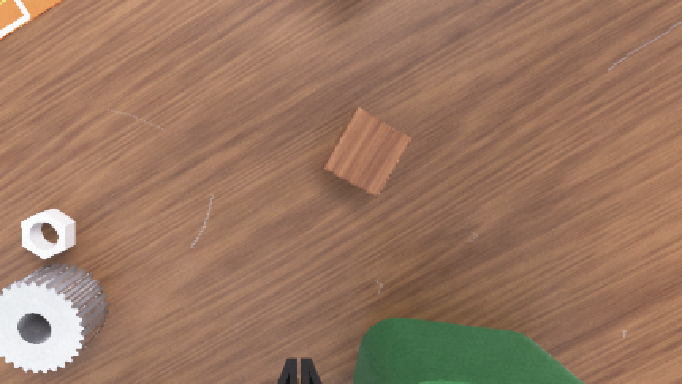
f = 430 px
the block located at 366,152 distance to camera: 15.8 centimeters
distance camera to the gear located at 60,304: 13.9 centimeters
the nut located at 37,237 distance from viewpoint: 15.3 centimeters
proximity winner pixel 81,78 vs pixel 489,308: Pixel 81,78
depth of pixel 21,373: 16.3 centimeters
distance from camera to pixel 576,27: 17.5 centimeters
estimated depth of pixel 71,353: 14.2 centimeters
